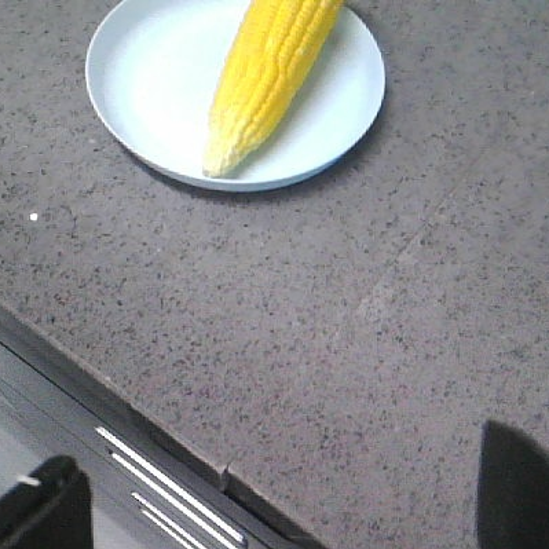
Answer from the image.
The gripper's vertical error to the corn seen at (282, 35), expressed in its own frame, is 8.4 centimeters up.
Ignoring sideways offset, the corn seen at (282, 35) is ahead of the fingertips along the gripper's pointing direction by 32.5 centimeters.
